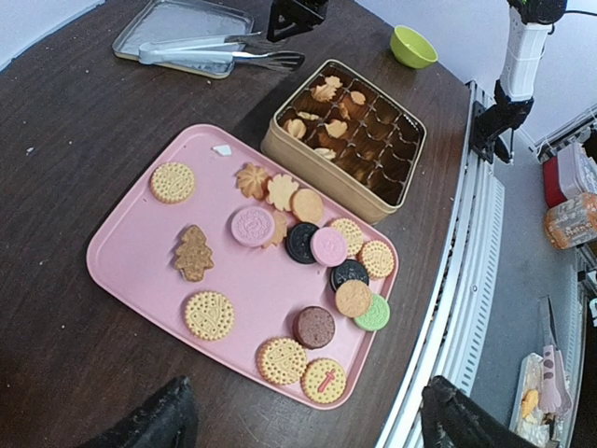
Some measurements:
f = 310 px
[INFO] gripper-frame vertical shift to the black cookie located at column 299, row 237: Down 5.7 cm.
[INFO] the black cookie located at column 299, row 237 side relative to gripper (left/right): Left.
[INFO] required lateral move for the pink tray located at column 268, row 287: Left.
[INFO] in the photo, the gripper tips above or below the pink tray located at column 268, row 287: Below.
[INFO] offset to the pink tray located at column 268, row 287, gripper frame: Left 4.3 cm; down 9.5 cm; forward 20.5 cm.
